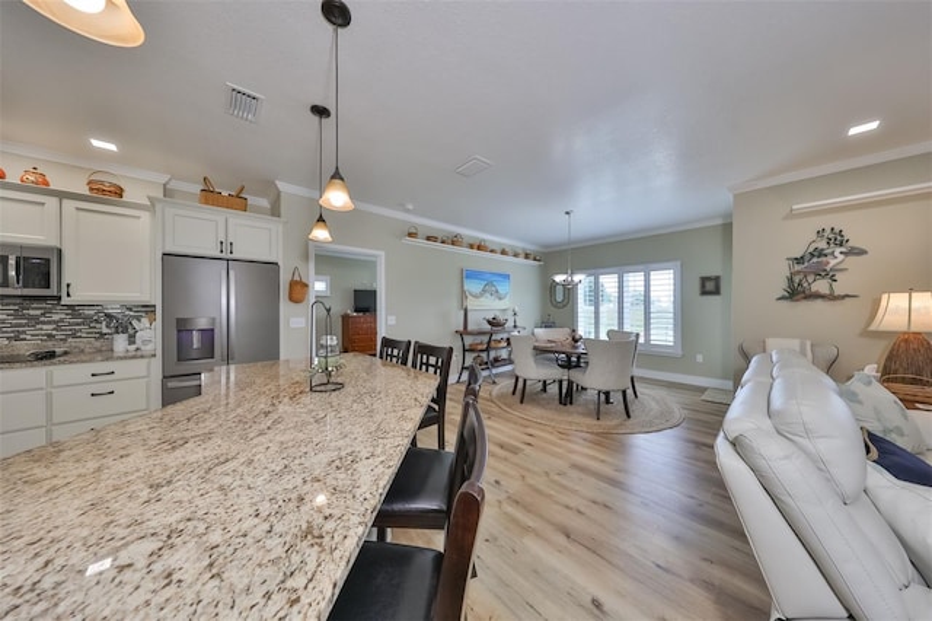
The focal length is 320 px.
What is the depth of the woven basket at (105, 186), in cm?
271.9
